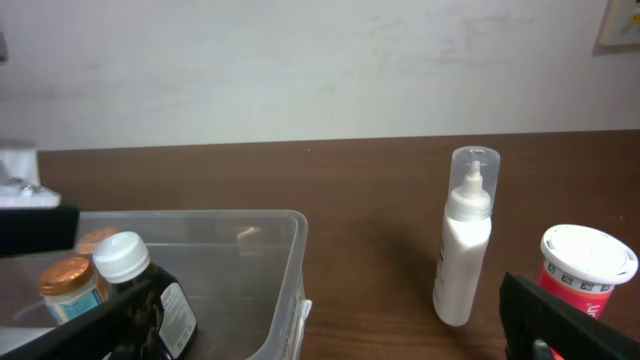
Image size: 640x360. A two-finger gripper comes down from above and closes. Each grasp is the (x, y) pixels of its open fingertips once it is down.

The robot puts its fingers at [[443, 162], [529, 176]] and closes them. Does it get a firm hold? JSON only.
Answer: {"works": false, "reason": "off_balance"}

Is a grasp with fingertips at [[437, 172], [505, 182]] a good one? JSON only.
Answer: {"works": true}

